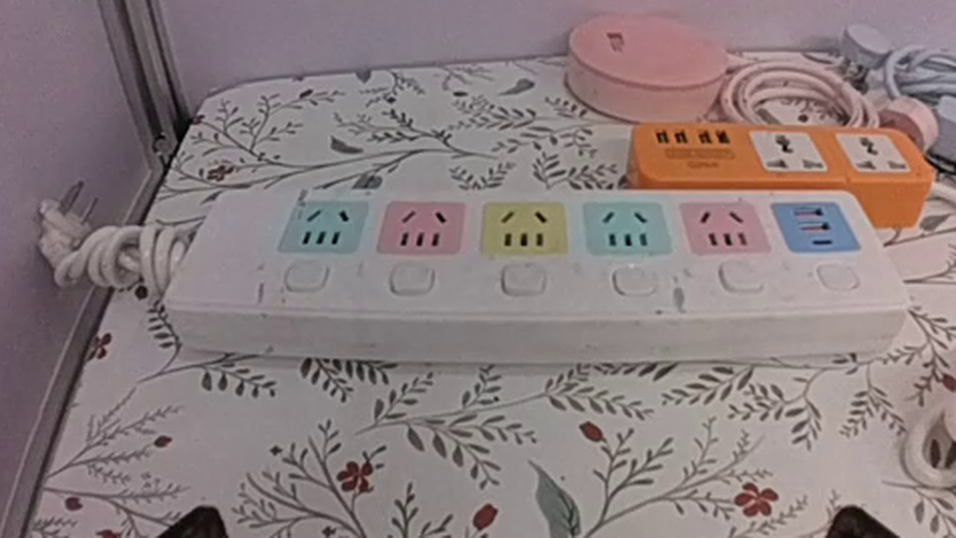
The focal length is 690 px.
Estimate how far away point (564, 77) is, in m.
0.446
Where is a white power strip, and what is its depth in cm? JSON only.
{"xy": [500, 275], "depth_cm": 25.8}
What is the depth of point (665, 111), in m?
0.392
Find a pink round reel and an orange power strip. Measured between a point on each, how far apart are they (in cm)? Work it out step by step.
Pink round reel: pixel (639, 67), depth ≈ 39.7 cm
Orange power strip: pixel (876, 164), depth ≈ 31.6 cm
Difference in the image plane ≈ 12.6 cm
Depth difference = 39.7 - 31.6 = 8.1 cm
Total distance = √(difference in the image plane² + depth difference²) = √(12.6² + 8.1²) = 15.0 cm
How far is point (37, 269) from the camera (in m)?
0.294
